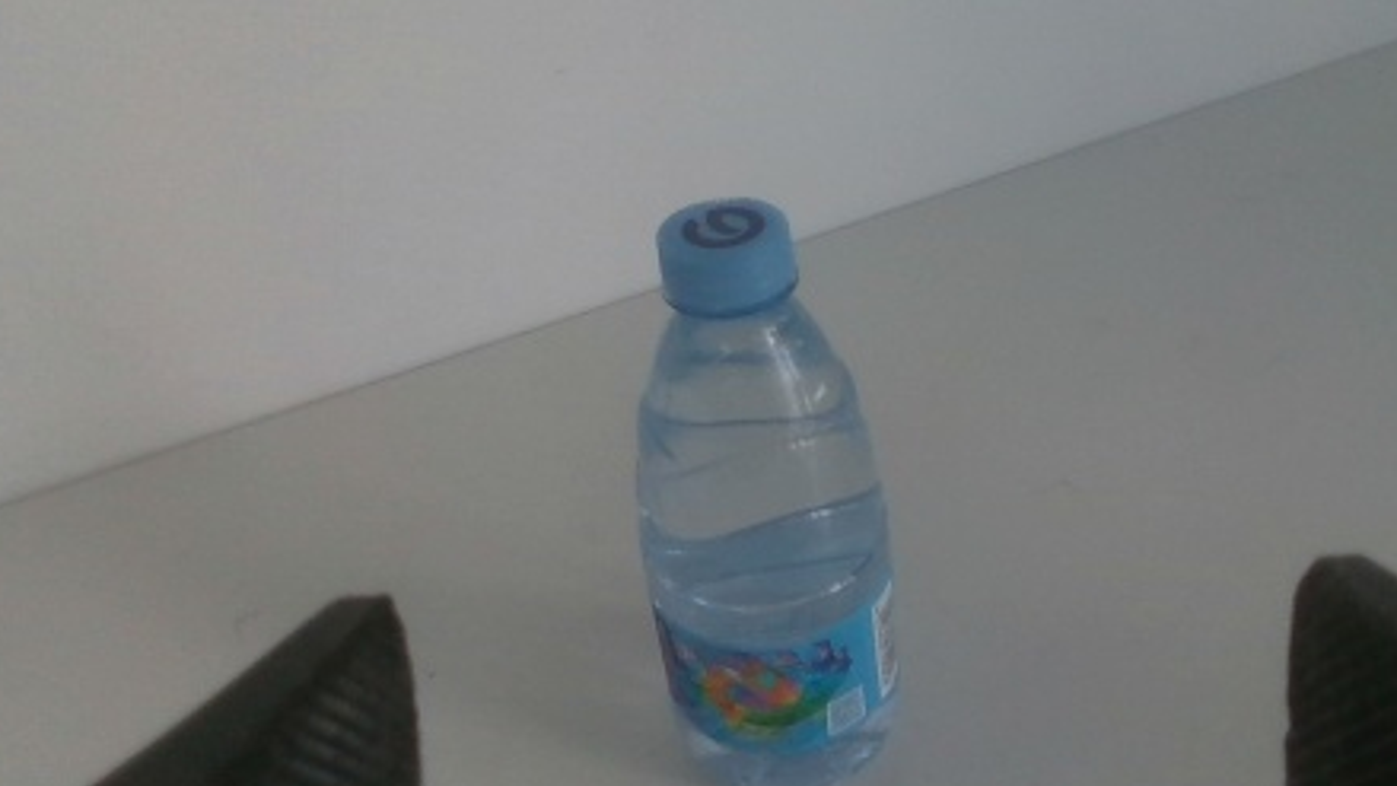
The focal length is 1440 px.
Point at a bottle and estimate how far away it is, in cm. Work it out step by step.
Position in the image: (765, 520)
Opposite edges: (639, 510), (879, 482)
Size in the image = sqrt((879 - 639)**2 + (510 - 482)**2) = 242 px
Real size ~ 6.2 cm
Depth = focal length * real size / size in the image = 1440 * 6.2 / 242 = 36.9 cm
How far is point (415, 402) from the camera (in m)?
0.582
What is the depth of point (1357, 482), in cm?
48.5
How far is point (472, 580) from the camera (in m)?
0.486
